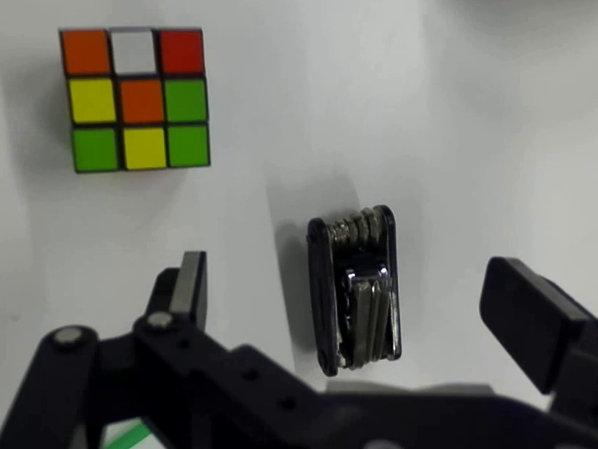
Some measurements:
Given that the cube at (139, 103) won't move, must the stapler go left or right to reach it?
left
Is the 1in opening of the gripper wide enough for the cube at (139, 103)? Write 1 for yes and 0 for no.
0
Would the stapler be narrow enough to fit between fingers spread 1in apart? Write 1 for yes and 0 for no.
0
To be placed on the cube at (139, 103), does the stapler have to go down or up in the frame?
up
